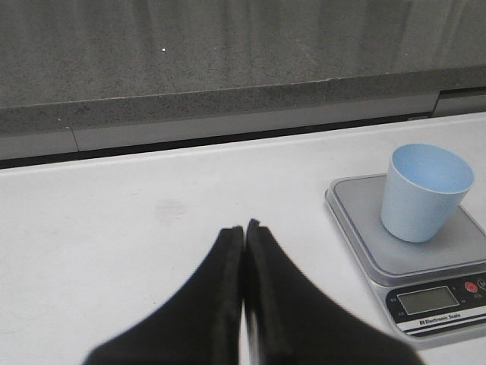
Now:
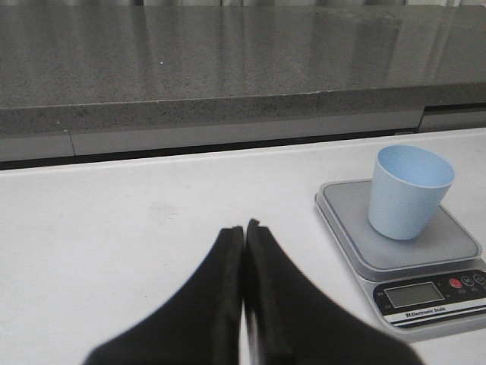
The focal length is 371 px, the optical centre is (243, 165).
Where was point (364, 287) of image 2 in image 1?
[377, 292]
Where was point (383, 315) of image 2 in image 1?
[395, 322]
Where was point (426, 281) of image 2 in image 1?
[440, 285]
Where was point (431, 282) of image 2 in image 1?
[446, 286]
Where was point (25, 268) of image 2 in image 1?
[33, 275]
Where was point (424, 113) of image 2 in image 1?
[440, 97]
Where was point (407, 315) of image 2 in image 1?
[421, 323]
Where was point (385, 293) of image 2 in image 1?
[398, 299]
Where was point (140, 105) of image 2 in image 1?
[143, 99]
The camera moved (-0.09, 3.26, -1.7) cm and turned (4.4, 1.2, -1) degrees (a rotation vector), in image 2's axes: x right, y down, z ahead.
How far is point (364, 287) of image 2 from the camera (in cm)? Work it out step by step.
Same point in image 1: (377, 292)
Lens distortion: small
With the camera's turn undone = (377, 292) rotated by (-4.4, -1.2, 1) degrees = (370, 326)
Disparity in y = 326 - 287 = 39 px
Pixels from centre = 326 - 165 = 161 px
Depth = (focal length * move down - pixels from centre * move ahead) / disparity = (371 * 3.26 - 161 * (-1.7)) / 39 = (1209.46 - (-273.7)) / 39 = 1483.16 / 39 = 38.0 cm
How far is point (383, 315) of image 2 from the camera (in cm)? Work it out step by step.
Same point in image 1: (395, 322)
Lens distortion: small
With the camera's turn undone = (395, 322) rotated by (-4.4, -1.2, 1) degrees = (388, 358)
Disparity in y = 358 - 315 = 43 px
Pixels from centre = 358 - 165 = 193 px
Depth = (focal length * move down - pixels from centre * move ahead) / disparity = (371 * 3.26 - 193 * (-1.7)) / 43 = (1209.46 - (-328.1)) / 43 = 1537.56 / 43 = 35.8 cm
